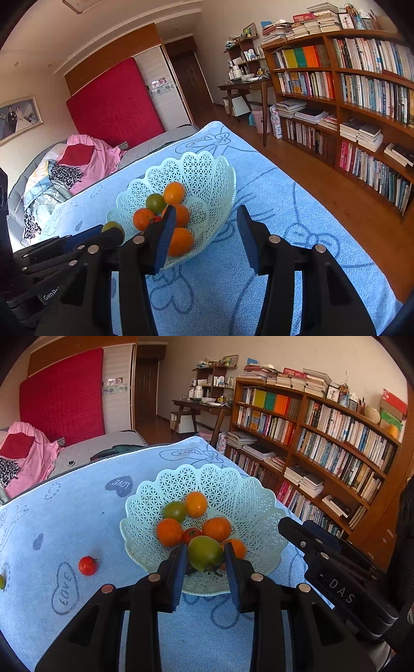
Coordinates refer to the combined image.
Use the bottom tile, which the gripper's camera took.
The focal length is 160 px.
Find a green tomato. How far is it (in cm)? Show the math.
Pixel: (204, 557)
Edge pixels: (203, 572), (207, 536)
Span in the image = sqrt((207 - 203)^2 + (572 - 536)^2) = 36 px
Actual span ≈ 2.8 cm
Depth = focal length * actual span / span in the image = 160 * 2.8 / 36 = 12.4 cm
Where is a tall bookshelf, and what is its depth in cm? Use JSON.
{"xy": [323, 439], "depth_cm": 89.1}
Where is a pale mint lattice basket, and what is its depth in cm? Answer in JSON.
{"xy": [258, 501], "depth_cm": 24.4}
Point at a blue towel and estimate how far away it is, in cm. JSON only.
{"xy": [77, 517], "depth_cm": 22.3}
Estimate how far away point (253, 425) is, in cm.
144.0
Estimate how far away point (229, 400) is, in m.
1.76
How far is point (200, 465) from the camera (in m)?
0.38
